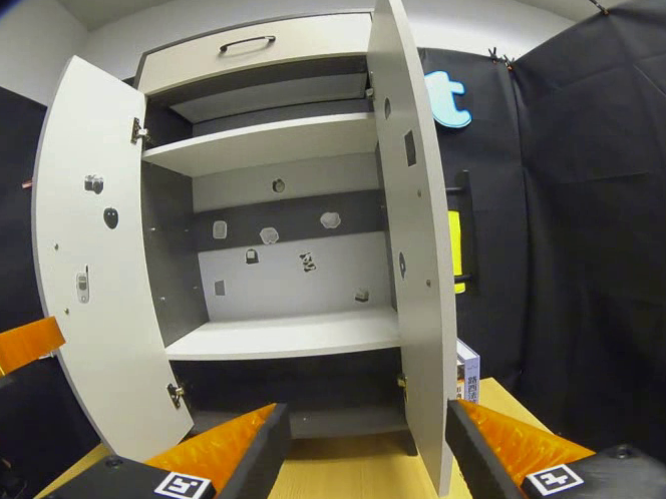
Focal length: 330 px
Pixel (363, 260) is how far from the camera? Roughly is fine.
83 centimetres.
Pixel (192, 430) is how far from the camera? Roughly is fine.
57 centimetres.
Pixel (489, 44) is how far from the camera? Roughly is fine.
104 centimetres.
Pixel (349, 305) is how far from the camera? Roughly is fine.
84 centimetres.
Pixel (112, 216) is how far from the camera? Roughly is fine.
47 centimetres.
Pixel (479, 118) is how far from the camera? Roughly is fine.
103 centimetres.
